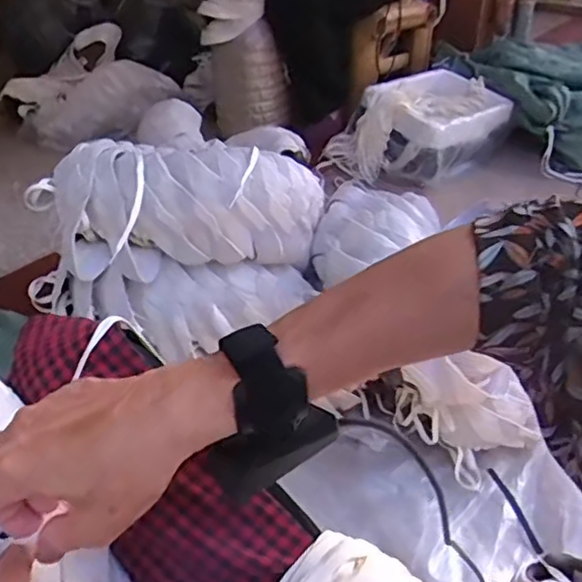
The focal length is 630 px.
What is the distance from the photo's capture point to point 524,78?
1.723 m

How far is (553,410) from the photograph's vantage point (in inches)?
12.67

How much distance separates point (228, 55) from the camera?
1568mm

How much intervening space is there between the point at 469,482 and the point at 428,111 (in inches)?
41.69

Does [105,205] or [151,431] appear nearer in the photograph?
[151,431]

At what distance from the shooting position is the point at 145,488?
30.2 centimetres

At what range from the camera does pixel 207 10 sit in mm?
1487

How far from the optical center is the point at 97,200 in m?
0.814

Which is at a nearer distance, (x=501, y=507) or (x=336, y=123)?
(x=501, y=507)

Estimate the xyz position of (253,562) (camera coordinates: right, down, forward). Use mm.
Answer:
(-23, 167, 395)

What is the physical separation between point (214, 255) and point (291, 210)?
0.130 metres

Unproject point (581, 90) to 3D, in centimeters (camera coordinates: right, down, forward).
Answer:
(79.0, -54.6, 172.1)

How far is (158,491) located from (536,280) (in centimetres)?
20.6

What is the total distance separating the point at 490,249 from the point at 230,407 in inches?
5.80

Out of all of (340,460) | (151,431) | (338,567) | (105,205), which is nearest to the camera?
(151,431)

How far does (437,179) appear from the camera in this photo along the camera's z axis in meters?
1.544

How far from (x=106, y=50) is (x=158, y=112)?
0.552 m

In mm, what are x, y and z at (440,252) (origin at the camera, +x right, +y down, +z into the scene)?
(77, -20, 325)

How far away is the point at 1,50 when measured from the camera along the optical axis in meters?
1.864

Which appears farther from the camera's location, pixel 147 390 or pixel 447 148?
pixel 447 148

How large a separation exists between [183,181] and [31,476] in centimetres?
57.4

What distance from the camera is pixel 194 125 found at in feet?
4.733

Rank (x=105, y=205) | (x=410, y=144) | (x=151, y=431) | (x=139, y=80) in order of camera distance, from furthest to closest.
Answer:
(x=139, y=80) > (x=410, y=144) > (x=105, y=205) > (x=151, y=431)
